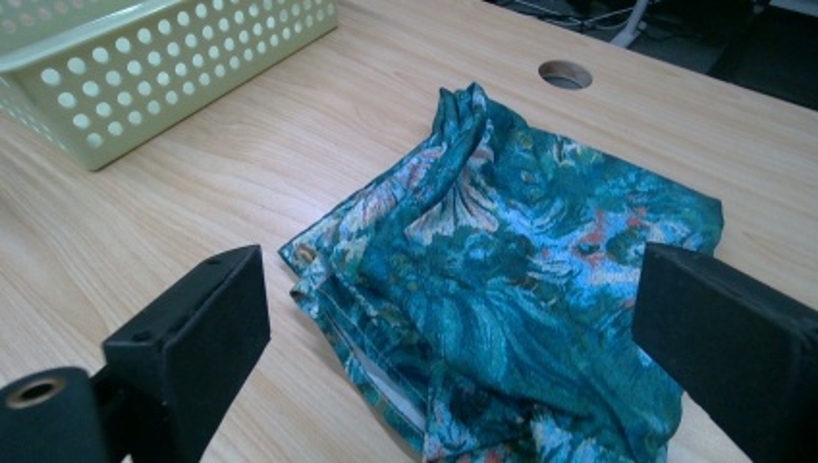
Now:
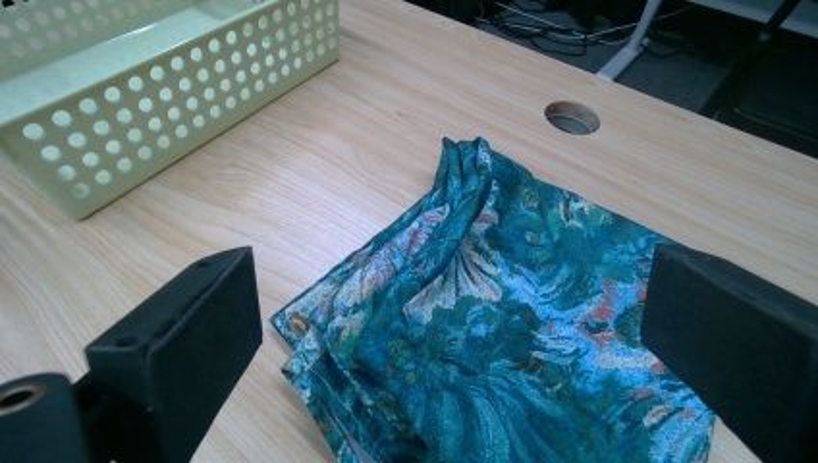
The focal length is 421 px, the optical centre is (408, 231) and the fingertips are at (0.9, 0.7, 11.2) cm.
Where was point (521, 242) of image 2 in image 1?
[517, 180]
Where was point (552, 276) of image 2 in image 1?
[547, 209]
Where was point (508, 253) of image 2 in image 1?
[504, 190]
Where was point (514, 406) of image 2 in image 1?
[510, 313]
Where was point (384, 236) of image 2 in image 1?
[385, 176]
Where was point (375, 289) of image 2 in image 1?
[377, 216]
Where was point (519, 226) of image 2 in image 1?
[515, 167]
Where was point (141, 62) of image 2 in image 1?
[149, 14]
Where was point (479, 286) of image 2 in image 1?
[477, 218]
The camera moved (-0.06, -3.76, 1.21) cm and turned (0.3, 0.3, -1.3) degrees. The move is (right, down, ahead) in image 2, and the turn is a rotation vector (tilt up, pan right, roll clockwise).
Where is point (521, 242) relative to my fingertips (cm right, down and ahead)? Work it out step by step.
Match in image 1: (517, 180)
Lens distortion: small
Corrected for the turn = (517, 180) rotated by (-0.3, -0.3, 1.3) degrees = (516, 185)
Disparity in y = 185 - 242 = -57 px
Pixels from centre = 185 - 231 = -46 px
Depth = (focal length · move down - pixels from centre · move ahead) / disparity = (421 · (-3.76) - (-46) · 1.21) / (-57) = (-1582.96 - (-55.66)) / (-57) = -1527.3 / (-57) = 26.8 cm
Right of the camera = (x - centre x) · depth / focal length = (521 - 408) · 26.8 / 421 = 7.2 cm
Down from the camera = (y - centre y) · depth / focal length = (242 - 231) · 26.8 / 421 = 0.7 cm
From the fingertips = (right, down, depth) - fingertips = (7.2, 0.7, 26.8) - (0.9, 0.7, 11.2) = (6.3, 0.0, 15.6) cm
Between the fingers? no
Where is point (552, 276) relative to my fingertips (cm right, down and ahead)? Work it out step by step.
Match in image 1: (547, 209)
Lens distortion: small
Corrected for the turn = (547, 209) rotated by (-0.3, -0.3, 1.3) degrees = (545, 214)
Disparity in y = 214 - 276 = -62 px
Pixels from centre = 214 - 231 = -17 px
Depth = (focal length · move down - pixels from centre · move ahead) / disparity = (421 · (-3.76) - (-17) · 1.21) / (-62) = (-1582.96 - (-20.57)) / (-62) = -1562.39 / (-62) = 25.2 cm
Right of the camera = (x - centre x) · depth / focal length = (552 - 408) · 25.2 / 421 = 8.6 cm
Down from the camera = (y - centre y) · depth / focal length = (276 - 231) · 25.2 / 421 = 2.7 cm
From the fingertips = (right, down, depth) - fingertips = (8.6, 2.7, 25.2) - (0.9, 0.7, 11.2) = (7.7, 2.0, 14.0) cm
Between the fingers? no
